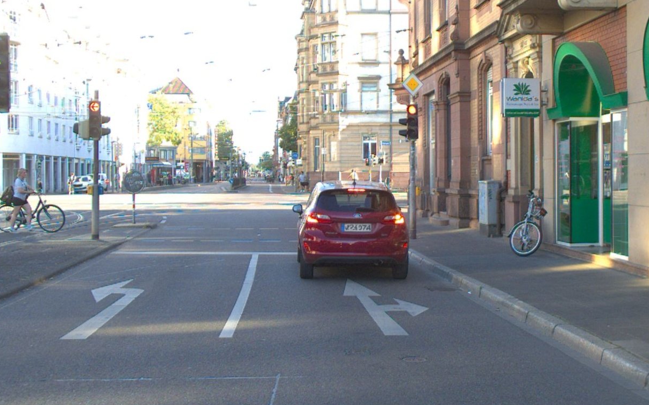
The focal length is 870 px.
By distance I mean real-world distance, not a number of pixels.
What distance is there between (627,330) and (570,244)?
7759mm

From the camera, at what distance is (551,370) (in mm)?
6994

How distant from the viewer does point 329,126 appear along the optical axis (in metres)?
71.7

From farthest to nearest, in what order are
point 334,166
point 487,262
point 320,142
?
point 320,142 → point 334,166 → point 487,262

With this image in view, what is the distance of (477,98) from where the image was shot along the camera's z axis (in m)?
22.7

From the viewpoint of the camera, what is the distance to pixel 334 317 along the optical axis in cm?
968

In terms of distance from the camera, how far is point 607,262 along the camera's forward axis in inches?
540

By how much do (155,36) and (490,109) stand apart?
11.3 m

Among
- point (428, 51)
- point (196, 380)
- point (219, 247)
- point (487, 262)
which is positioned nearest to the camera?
point (196, 380)

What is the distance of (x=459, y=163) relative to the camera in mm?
23524

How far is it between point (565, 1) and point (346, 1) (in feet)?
195

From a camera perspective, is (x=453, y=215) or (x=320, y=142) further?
(x=320, y=142)

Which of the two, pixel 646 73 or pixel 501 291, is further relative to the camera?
pixel 646 73

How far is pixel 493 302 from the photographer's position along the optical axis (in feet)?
36.5

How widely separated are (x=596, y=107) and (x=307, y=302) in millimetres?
7393

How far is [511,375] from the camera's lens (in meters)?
6.95

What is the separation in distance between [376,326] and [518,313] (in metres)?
2.03

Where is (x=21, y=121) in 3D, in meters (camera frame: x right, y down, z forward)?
(-26.13, -6.70, 77.09)

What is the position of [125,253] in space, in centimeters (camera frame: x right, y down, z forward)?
(-389, 94, 1737)

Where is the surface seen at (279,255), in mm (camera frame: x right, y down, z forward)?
(-855, 983, 17018)

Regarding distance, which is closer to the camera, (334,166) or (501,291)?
(501,291)

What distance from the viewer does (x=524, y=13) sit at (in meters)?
15.4

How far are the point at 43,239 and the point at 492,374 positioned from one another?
1547 cm
